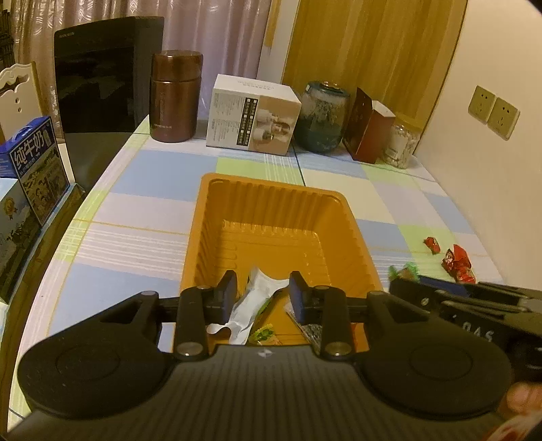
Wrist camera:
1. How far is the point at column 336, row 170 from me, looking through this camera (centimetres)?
55.8 cm.
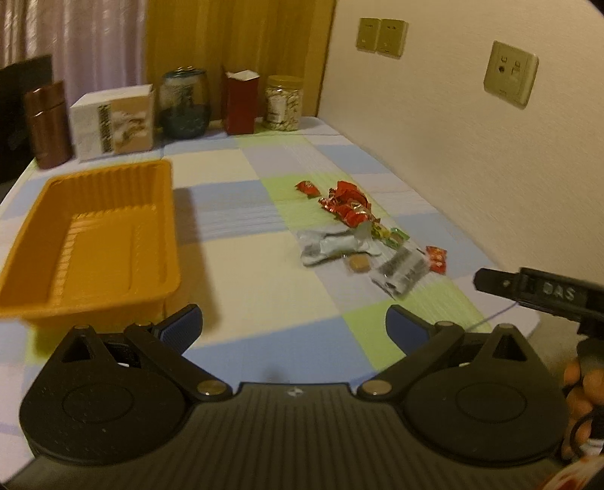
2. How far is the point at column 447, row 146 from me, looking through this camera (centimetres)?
43.8 cm.
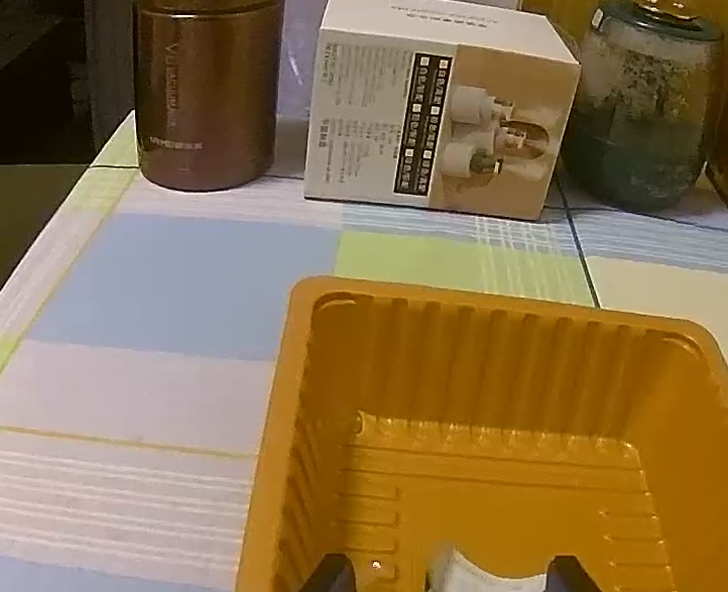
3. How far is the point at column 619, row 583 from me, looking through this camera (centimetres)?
30.5 cm.
